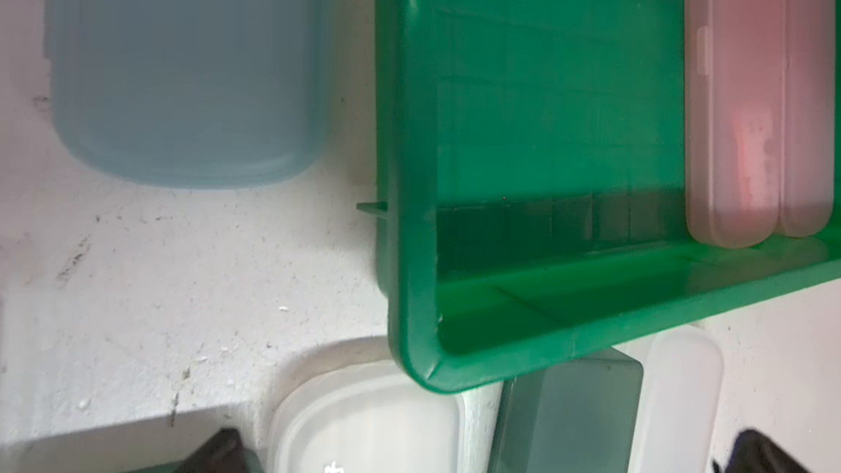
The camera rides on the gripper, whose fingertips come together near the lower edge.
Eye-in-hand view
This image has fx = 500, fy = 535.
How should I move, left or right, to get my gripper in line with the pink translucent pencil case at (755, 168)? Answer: Hmm, right.
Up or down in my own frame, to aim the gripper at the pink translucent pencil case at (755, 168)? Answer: Move down.
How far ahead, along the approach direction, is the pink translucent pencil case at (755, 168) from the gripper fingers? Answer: Roughly 8.3 in ahead of the tips.
